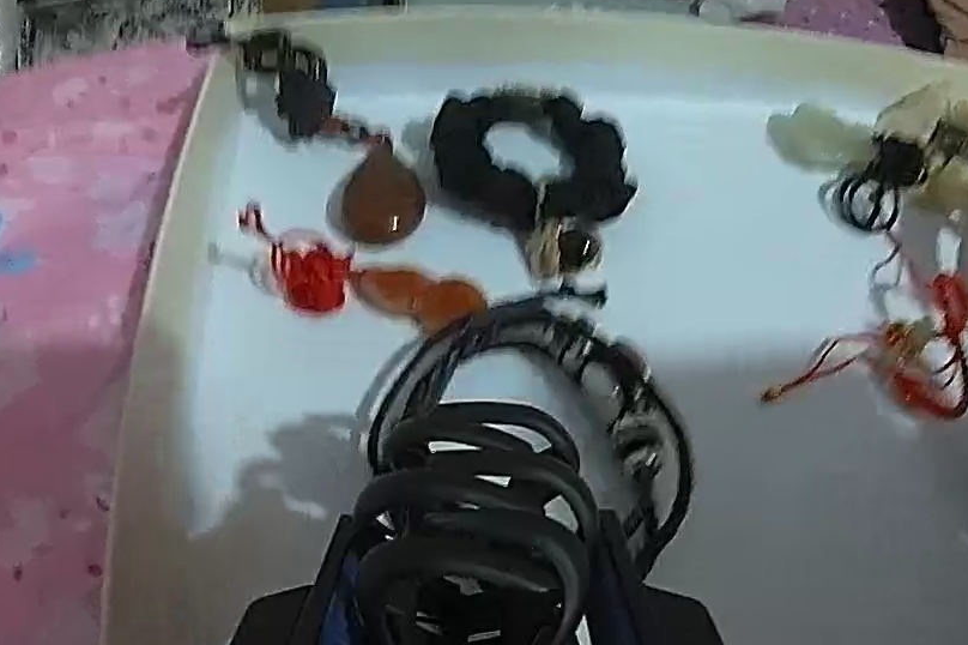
If I crop a thin strip at a time from the right side, which of the black scrunchie located at column 597, row 187 or the brown pendant located at column 385, row 198 stays in the picture longer?
Options: the black scrunchie | the brown pendant
the brown pendant
Which way, left or right in the image, would the black scrunchie located at column 597, row 187 be shoved if the brown pendant located at column 385, row 198 were pushed straight into it?
Options: left | right
right
Splitting the image down the middle and listing items per half, on which half's list, right or left, does the white tray located at column 836, row 550 not appear?
Options: left | right
left
